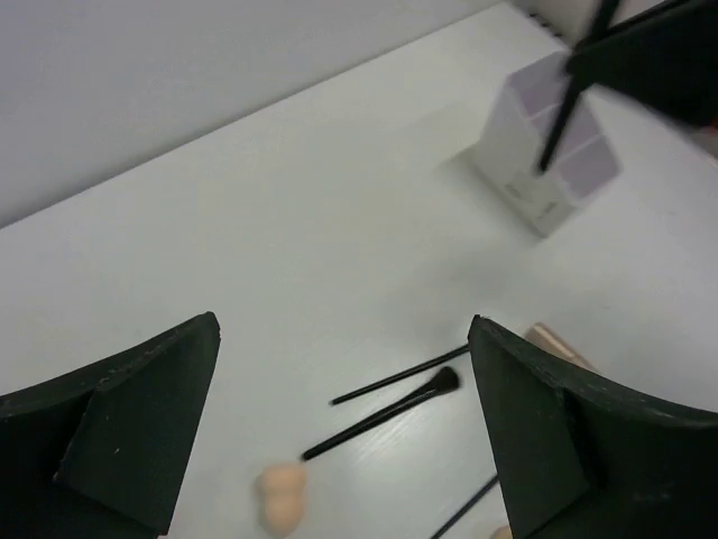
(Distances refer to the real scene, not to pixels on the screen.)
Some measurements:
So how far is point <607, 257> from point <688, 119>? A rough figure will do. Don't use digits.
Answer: Thirteen inches.
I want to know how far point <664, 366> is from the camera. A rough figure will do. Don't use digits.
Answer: Nineteen inches.
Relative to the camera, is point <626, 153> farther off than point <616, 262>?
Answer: Yes.
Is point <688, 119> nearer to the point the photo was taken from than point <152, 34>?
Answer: Yes.
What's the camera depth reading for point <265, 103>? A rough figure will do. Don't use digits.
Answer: Twenty-three inches.
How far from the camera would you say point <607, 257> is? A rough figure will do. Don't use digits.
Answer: Twenty-one inches.
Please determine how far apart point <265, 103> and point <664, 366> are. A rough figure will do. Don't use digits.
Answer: Twenty-three inches.
